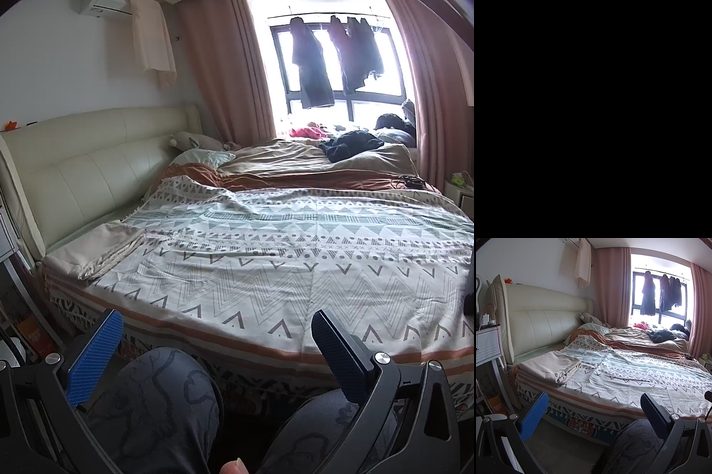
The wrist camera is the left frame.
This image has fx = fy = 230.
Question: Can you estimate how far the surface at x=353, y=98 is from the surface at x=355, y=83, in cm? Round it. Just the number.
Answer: 58

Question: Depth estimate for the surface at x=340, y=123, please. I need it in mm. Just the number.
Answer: 2252

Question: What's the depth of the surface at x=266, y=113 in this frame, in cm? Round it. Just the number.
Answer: 173

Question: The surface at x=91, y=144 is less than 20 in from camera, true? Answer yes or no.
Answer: No.

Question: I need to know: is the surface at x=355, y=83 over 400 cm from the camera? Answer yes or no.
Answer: No.

